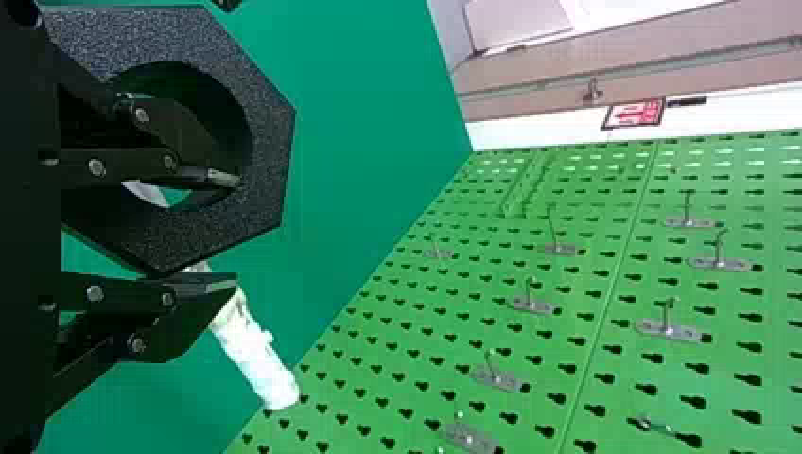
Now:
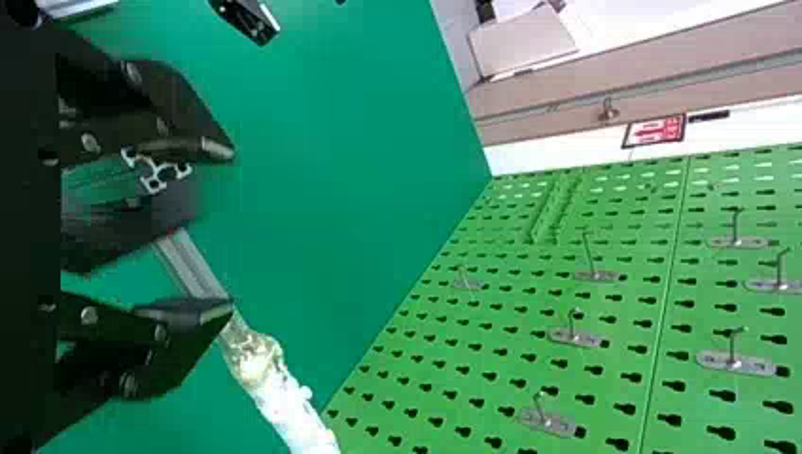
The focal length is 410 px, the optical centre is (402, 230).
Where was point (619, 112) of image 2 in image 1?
[603, 94]
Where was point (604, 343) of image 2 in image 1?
[557, 310]
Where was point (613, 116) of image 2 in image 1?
[597, 97]
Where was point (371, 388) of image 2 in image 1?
[341, 346]
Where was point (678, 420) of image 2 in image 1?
[611, 379]
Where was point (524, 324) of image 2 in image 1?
[487, 291]
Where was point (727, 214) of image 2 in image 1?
[684, 196]
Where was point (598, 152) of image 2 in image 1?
[578, 132]
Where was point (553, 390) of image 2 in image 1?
[506, 351]
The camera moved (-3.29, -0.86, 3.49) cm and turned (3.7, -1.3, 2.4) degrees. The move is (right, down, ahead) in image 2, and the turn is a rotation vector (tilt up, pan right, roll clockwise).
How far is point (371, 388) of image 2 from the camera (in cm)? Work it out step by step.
In image 1: (341, 346)
Lens distortion: small
With the camera's turn undone = (341, 346) rotated by (-3.7, 1.3, -2.4) degrees = (355, 377)
Shift in x = 355 - 371 = -16 px
Pixels from centre = 355 - 402 = -47 px
Depth = (focal length * move right - pixels from centre * move ahead) / shift = (410 * (-3.29) - (-47) * 3.49) / (-16) = (-1348.9 - (-164.03)) / (-16) = -1184.87 / (-16) = 74.1 cm
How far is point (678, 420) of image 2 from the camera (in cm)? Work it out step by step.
In image 1: (611, 379)
Lens distortion: small
With the camera's turn undone = (611, 379) rotated by (-3.7, 1.3, -2.4) degrees = (635, 402)
Shift in x = 635 - 678 = -43 px
Pixels from centre = 635 - 402 = 233 px
Depth = (focal length * move right - pixels from centre * move ahead) / shift = (410 * (-3.29) - 233 * 3.49) / (-43) = (-1348.9 - 813.17) / (-43) = -2162.07 / (-43) = 50.3 cm
